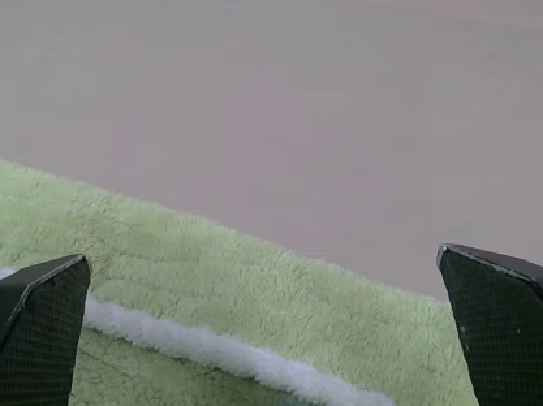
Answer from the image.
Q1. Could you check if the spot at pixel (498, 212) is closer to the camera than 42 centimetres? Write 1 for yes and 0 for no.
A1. 1

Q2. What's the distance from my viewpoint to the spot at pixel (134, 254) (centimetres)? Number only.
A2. 17.2

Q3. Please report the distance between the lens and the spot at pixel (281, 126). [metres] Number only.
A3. 0.265

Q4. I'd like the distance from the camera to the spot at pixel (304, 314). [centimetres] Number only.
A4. 15.3

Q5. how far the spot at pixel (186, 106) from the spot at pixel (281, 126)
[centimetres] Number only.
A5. 5.6

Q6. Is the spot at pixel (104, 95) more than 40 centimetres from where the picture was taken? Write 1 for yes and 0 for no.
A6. 0

